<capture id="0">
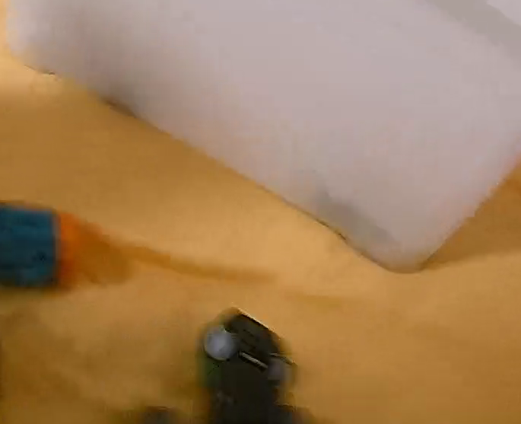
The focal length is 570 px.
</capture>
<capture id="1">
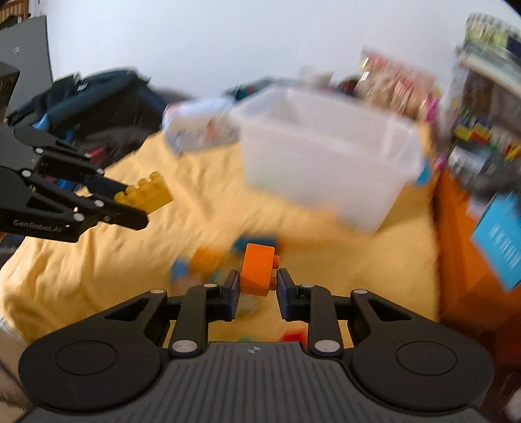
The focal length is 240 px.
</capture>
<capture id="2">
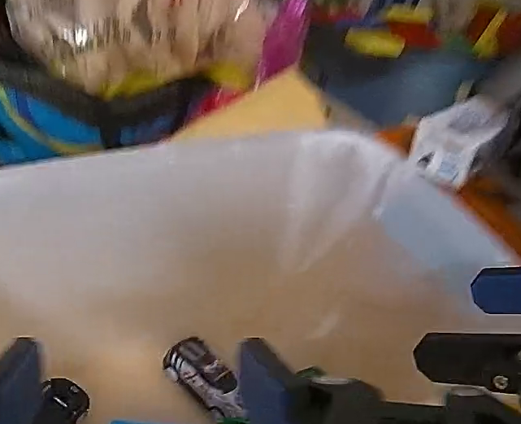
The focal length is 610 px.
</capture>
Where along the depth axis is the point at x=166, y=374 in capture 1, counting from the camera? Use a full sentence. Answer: The z-distance from the camera to the point at x=166, y=374 in capture 1 is 4.5 cm.
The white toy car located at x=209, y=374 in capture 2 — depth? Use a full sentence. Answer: The white toy car located at x=209, y=374 in capture 2 lies at roughly 34.1 cm from the camera.
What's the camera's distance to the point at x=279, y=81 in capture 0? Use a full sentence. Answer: The camera sees the point at x=279, y=81 in capture 0 at a depth of 21.6 cm.
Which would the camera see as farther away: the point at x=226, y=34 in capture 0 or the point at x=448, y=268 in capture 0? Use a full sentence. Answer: Depth comparison of the point at x=226, y=34 in capture 0 and the point at x=448, y=268 in capture 0: the farther is the point at x=448, y=268 in capture 0.
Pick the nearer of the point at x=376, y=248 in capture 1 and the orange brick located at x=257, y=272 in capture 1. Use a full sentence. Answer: Between the point at x=376, y=248 in capture 1 and the orange brick located at x=257, y=272 in capture 1, the one more in the foreground is the orange brick located at x=257, y=272 in capture 1.
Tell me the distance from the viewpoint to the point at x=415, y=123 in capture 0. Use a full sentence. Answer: From where the picture was taken, the point at x=415, y=123 in capture 0 is about 20.2 cm away.
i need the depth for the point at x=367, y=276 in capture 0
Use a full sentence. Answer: The distance from the camera to the point at x=367, y=276 in capture 0 is 23.2 cm.
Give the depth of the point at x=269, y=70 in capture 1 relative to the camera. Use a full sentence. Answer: The distance from the camera to the point at x=269, y=70 in capture 1 comes out to 74.5 cm.
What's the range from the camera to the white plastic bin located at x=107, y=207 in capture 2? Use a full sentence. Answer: The depth of the white plastic bin located at x=107, y=207 in capture 2 is 28.9 cm.
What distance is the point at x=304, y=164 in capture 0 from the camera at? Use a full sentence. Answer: The point at x=304, y=164 in capture 0 sits 23.6 cm from the camera.
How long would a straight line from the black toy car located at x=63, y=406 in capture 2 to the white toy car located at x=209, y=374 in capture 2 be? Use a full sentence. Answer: The segment joining the black toy car located at x=63, y=406 in capture 2 and the white toy car located at x=209, y=374 in capture 2 has a length of 8.6 cm.
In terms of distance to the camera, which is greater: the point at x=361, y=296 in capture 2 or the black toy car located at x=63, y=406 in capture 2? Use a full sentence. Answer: Of the two, the point at x=361, y=296 in capture 2 and the black toy car located at x=63, y=406 in capture 2, the farther is the point at x=361, y=296 in capture 2.
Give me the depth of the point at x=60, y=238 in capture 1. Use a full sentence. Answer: The distance from the camera to the point at x=60, y=238 in capture 1 is 11.2 cm.
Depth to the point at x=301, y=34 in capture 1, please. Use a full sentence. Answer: The distance from the camera to the point at x=301, y=34 in capture 1 is 61.1 cm.
